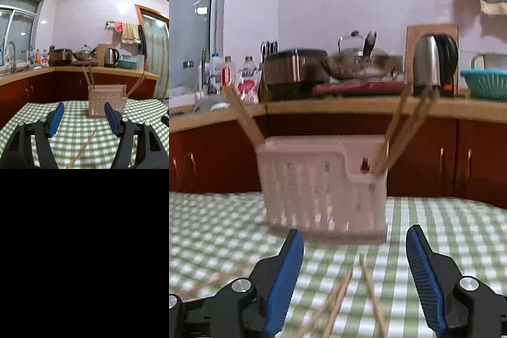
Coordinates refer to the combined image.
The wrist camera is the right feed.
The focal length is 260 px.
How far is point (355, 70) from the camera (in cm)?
92.8
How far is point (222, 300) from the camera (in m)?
0.065
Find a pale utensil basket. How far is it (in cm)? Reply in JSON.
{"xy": [324, 198], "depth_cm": 34.5}
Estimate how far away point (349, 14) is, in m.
1.256
